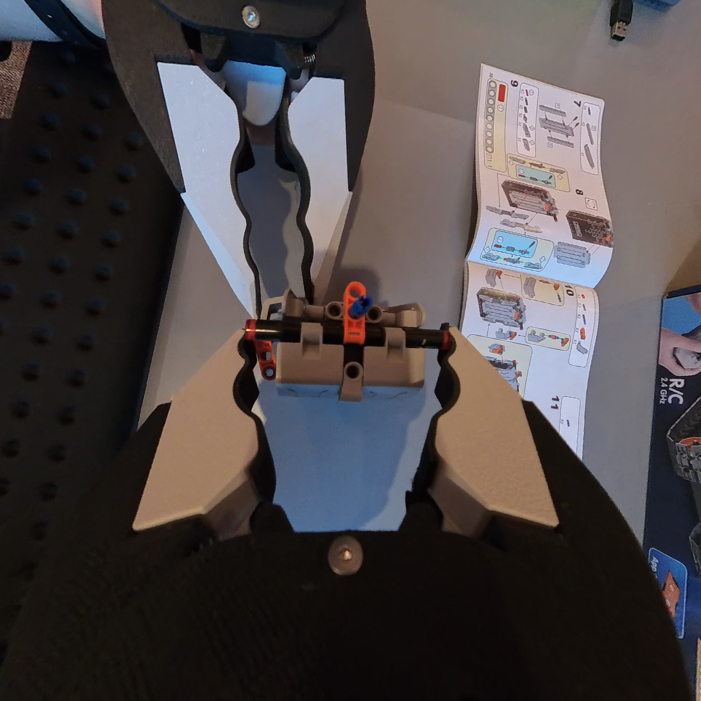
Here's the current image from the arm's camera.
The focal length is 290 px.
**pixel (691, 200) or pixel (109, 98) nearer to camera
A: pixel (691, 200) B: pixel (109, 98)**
B

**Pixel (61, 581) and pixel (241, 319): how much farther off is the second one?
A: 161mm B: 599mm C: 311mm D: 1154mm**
A

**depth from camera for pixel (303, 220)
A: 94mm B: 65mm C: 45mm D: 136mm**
D

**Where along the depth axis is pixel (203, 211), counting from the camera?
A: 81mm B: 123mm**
B

